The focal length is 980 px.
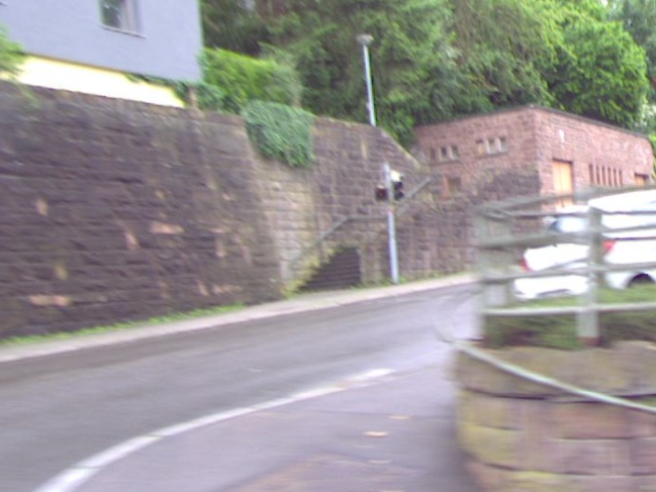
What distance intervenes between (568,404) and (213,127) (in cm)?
2096

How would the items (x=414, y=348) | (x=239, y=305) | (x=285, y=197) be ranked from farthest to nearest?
(x=285, y=197)
(x=239, y=305)
(x=414, y=348)

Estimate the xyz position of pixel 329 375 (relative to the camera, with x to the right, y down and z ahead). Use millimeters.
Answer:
(39, 1281, 10250)

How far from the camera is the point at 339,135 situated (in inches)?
1250

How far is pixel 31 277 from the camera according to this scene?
20.6m

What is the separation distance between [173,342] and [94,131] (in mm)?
7575

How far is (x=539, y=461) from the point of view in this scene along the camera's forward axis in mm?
5821

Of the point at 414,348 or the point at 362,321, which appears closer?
the point at 414,348

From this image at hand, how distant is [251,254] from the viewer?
25.4 m

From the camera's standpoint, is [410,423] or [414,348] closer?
[410,423]

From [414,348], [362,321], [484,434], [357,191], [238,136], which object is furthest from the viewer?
[357,191]

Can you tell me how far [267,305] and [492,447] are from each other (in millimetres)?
17140

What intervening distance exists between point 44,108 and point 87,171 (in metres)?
1.43

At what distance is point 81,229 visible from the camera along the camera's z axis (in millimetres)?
21841

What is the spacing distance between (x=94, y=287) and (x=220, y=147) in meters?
5.62

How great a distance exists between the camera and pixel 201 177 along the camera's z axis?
81.8 ft

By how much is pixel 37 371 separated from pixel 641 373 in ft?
33.4

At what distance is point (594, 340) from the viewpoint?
567 cm

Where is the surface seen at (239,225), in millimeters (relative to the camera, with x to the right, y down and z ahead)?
(-2049, -444, 25402)

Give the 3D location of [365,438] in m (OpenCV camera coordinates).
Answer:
(0.27, 1.33, 7.11)

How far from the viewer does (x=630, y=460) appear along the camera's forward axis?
537cm

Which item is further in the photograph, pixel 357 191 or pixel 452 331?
pixel 357 191

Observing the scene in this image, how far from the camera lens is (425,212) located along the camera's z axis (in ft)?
97.1
